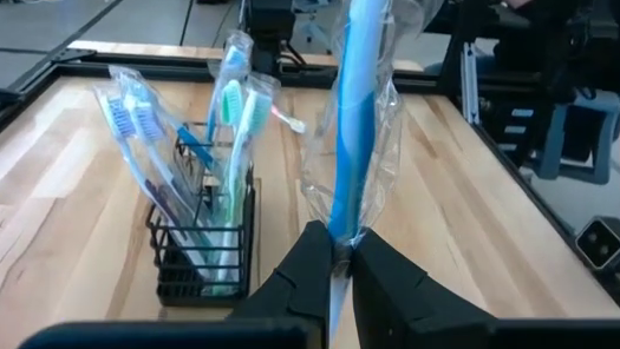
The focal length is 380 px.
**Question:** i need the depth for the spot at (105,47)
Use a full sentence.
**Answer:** Along the camera's viewing axis, the spot at (105,47) is 79.0 cm out.

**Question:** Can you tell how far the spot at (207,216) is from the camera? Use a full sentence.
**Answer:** By my estimate, the spot at (207,216) is 32.7 cm from the camera.

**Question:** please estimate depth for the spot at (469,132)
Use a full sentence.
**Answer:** In camera coordinates, the spot at (469,132) has a depth of 71.2 cm.

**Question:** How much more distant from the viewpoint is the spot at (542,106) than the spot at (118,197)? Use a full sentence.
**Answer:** With the spot at (118,197) set to zero depth, the spot at (542,106) sits at 36.2 cm.

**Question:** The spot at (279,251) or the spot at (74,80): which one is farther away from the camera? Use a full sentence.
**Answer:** As for the spot at (279,251) and the spot at (74,80), the farther away is the spot at (74,80).

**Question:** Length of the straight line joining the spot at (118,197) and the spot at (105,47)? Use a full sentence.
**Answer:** The vector from the spot at (118,197) to the spot at (105,47) has a length of 47.2 cm.

